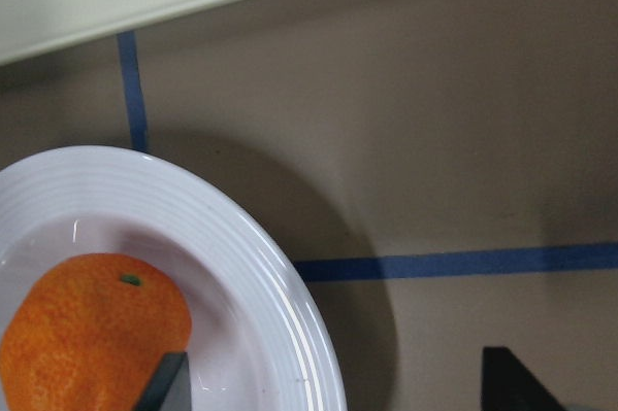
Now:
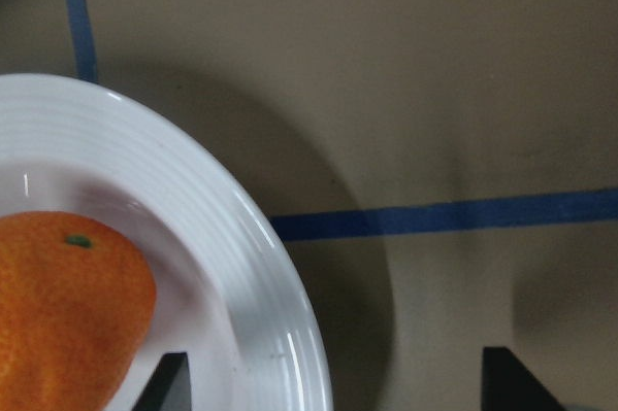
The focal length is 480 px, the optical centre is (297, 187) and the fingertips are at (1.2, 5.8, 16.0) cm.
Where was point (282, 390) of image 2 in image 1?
[305, 410]
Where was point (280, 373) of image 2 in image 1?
[304, 395]
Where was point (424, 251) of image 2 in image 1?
[422, 293]
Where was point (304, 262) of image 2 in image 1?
[322, 299]
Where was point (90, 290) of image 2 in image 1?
[137, 322]
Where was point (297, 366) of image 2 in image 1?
[318, 389]
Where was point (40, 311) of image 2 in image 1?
[98, 337]
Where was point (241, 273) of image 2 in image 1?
[270, 309]
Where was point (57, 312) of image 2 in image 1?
[111, 338]
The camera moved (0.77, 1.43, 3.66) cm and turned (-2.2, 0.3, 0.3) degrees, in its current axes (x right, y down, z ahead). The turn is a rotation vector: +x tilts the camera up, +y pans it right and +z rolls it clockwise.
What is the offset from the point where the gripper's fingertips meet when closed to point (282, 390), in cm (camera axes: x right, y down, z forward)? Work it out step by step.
In image 1: (305, 410)
Lens distortion: small
Without the rotation = (305, 410) rotated by (2.2, -0.3, -0.3) degrees = (303, 388)
Shift in x = 303 - 282 = 21 px
Pixels from centre = 303 - 297 = 6 px
Depth = (focal length * move right - pixels from centre * move ahead) / shift = (480 * 0.77 - 6 * 3.66) / 21 = (369.6 - 21.96) / 21 = 347.64 / 21 = 16.6 cm
Right of the camera = (x - centre x) * depth / focal length = (282 - 297) * 16.6 / 480 = -0.5 cm
Down from the camera = (y - centre y) * depth / focal length = (390 - 187) * 16.6 / 480 = 7.0 cm
From the fingertips = (right, down, depth) - fingertips = (-0.5, 7.0, 16.6) - (1.2, 5.8, 16.0) = (-1.7, 1.2, 0.6) cm
Between the fingers? maybe
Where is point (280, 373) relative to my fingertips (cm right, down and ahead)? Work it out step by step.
In image 1: (304, 395)
Lens distortion: small
Without the rotation = (304, 395) rotated by (2.2, -0.3, -0.3) degrees = (302, 373)
Shift in x = 302 - 280 = 22 px
Pixels from centre = 302 - 297 = 5 px
Depth = (focal length * move right - pixels from centre * move ahead) / shift = (480 * 0.77 - 5 * 3.66) / 22 = (369.6 - 18.3) / 22 = 351.3 / 22 = 16.0 cm
Right of the camera = (x - centre x) * depth / focal length = (280 - 297) * 16.0 / 480 = -0.6 cm
Down from the camera = (y - centre y) * depth / focal length = (373 - 187) * 16.0 / 480 = 6.2 cm
From the fingertips = (right, down, depth) - fingertips = (-0.6, 6.2, 16.0) - (1.2, 5.8, 16.0) = (-1.8, 0.4, 0.0) cm
Between the fingers? yes
